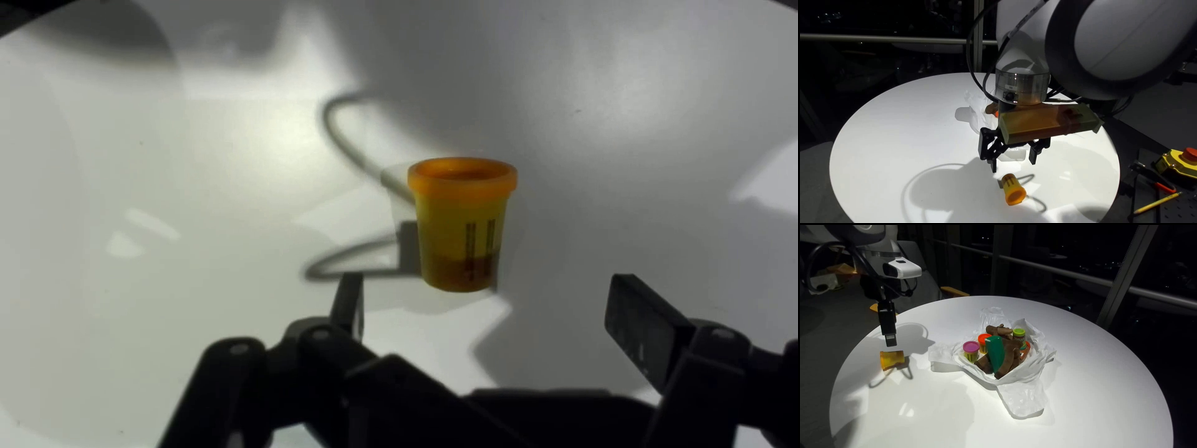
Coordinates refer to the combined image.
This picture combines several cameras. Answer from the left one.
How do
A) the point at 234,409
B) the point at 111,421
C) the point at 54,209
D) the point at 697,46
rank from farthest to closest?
the point at 111,421 > the point at 54,209 > the point at 697,46 > the point at 234,409

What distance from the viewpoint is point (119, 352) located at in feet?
0.892

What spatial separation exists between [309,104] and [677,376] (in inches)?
7.80

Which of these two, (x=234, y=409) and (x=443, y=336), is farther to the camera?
(x=443, y=336)

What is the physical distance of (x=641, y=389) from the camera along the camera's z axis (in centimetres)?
26.5

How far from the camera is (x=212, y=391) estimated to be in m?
0.093

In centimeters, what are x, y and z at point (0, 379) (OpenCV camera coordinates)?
(-24.4, 9.4, 27.9)

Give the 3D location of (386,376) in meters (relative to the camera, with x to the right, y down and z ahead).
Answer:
(-0.003, 0.030, 0.092)

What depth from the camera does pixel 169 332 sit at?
267mm

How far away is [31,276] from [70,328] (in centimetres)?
3.7

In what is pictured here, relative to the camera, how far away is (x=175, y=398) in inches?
10.95

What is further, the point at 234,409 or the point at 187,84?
the point at 187,84

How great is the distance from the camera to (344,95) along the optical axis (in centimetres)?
23.2

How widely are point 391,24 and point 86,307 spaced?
0.766 ft

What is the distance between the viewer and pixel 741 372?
95 millimetres

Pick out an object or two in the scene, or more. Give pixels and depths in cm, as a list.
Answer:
- yellow tub [461,231]: 20.9 cm

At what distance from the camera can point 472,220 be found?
0.677 ft

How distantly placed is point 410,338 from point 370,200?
84 millimetres
